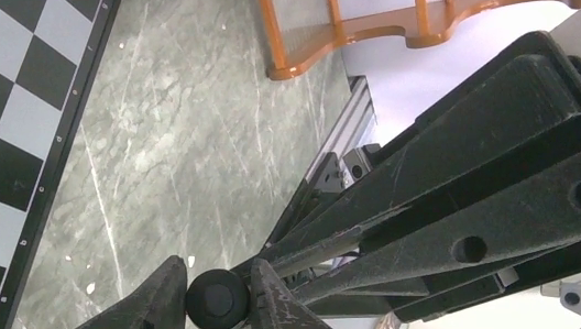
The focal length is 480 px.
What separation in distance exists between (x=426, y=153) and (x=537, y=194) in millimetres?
32

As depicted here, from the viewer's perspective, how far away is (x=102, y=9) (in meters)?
0.302

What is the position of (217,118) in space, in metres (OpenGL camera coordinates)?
(-0.068, 0.042, -0.438)

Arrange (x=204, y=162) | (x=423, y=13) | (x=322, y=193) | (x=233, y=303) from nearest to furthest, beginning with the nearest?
(x=233, y=303), (x=204, y=162), (x=423, y=13), (x=322, y=193)

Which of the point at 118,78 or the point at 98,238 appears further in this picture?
the point at 118,78

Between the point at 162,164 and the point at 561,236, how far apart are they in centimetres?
29.3

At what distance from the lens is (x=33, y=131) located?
0.253 metres

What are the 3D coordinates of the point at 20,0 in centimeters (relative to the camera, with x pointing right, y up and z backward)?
(-14.7, 9.0, -25.1)

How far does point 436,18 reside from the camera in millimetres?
492

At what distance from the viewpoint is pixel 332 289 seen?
148 millimetres

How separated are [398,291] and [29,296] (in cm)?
21.7

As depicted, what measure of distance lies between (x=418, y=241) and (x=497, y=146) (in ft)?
0.116

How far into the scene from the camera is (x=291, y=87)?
56.7 cm

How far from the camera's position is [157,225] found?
14.26 inches

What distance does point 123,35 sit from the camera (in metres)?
0.339

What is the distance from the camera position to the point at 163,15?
378 mm

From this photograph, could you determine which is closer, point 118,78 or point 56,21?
point 56,21

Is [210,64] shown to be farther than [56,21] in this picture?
Yes

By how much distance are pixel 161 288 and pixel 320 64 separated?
0.567m

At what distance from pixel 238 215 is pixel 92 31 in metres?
0.227

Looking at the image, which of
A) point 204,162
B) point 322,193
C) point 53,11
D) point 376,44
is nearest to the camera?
point 53,11

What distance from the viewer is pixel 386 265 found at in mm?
147

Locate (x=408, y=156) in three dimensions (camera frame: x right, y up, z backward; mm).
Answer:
(37, 2, -154)
